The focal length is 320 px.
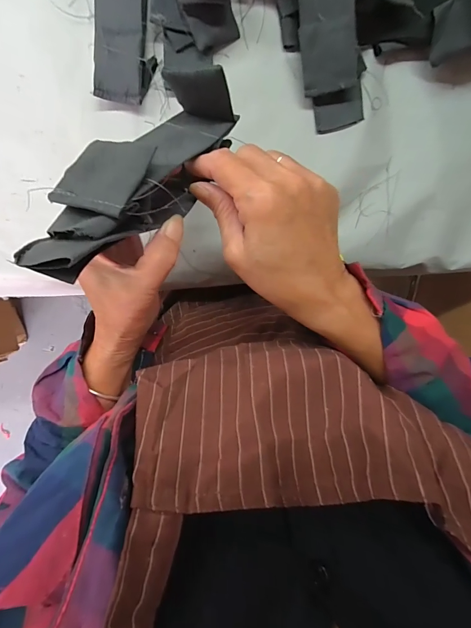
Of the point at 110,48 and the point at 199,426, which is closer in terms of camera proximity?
the point at 199,426

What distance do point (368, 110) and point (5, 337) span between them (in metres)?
1.026

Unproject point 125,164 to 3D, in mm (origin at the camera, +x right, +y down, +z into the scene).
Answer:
(-60, -82, 177)

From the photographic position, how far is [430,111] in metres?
0.317

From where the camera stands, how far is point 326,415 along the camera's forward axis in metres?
0.198

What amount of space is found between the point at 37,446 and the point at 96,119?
301 millimetres

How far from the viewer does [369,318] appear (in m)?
0.220

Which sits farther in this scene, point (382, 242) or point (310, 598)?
point (382, 242)

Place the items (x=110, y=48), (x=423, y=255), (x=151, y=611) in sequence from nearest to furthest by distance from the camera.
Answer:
(x=151, y=611) < (x=110, y=48) < (x=423, y=255)

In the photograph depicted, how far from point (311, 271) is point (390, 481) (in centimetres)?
11.9

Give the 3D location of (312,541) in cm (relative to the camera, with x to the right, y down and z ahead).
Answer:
(4.1, 12.0, 17.1)

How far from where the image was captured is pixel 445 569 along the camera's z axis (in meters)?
0.145

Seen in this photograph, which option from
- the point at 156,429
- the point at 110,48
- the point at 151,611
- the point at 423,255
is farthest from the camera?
the point at 423,255

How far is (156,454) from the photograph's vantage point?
0.178 m

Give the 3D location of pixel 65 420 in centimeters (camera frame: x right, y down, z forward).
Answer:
(-13.7, 8.6, 26.1)

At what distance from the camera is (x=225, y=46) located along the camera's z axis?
301 millimetres

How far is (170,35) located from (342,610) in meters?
0.426

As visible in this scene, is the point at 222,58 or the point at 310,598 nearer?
the point at 310,598

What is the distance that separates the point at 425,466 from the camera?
0.175m

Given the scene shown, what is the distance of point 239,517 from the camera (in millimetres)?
185

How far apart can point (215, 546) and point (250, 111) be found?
0.352m

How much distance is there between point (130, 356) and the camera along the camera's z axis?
0.841 feet

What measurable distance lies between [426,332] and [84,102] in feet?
1.182
